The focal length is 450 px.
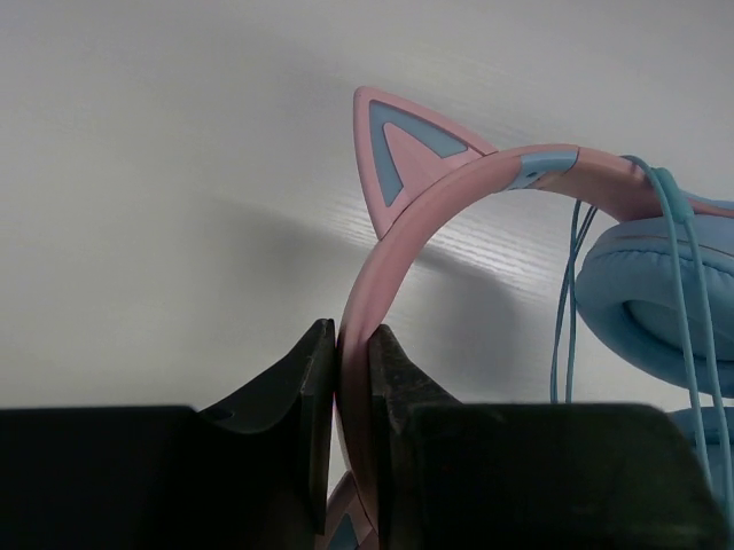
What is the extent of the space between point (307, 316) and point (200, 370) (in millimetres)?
63

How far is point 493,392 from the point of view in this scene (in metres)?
0.27

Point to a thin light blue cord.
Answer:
[685, 313]

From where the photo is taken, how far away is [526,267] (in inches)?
10.91

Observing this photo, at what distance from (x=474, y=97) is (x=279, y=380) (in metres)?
0.24

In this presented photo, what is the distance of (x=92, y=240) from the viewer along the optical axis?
0.754 ft

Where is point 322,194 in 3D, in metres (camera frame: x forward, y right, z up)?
(0.256, -0.027, 0.050)

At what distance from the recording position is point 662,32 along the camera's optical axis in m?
0.31

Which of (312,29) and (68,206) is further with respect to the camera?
(312,29)

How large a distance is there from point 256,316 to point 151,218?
0.08 m

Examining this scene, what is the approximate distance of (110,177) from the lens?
0.23 metres

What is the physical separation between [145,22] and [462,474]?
0.966 ft

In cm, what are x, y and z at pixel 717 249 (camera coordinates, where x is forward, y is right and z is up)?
(14.3, 11.2, 1.0)

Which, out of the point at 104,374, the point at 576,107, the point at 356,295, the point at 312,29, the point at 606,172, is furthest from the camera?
the point at 576,107

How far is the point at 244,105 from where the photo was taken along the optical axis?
25.1 cm

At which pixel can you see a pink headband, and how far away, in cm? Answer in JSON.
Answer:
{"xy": [426, 217], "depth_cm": 14.1}

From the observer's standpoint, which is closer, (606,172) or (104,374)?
(606,172)

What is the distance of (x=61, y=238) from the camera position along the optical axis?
0.23 m

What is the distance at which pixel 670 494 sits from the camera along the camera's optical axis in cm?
3.0
